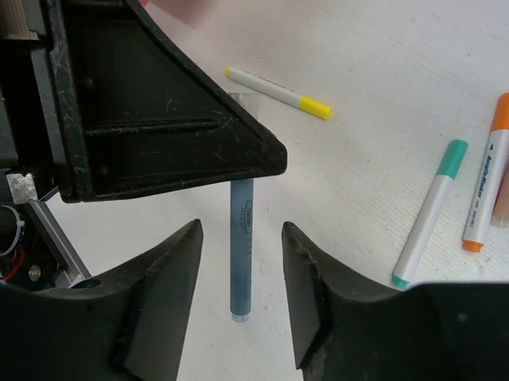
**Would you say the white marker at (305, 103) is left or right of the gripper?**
Right.

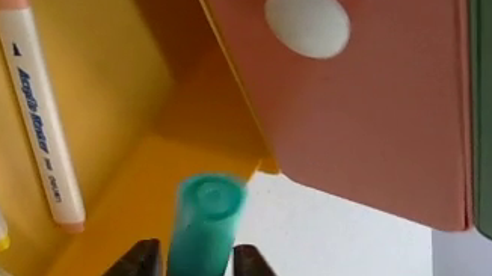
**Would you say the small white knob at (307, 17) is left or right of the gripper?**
Right.

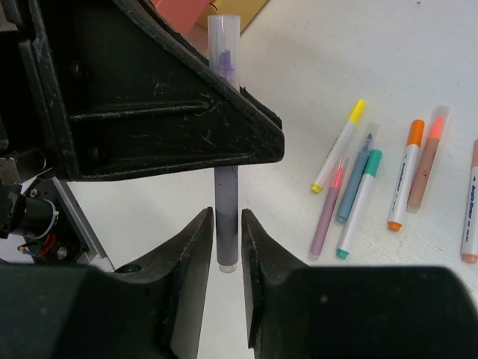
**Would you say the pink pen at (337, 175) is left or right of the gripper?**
Right.

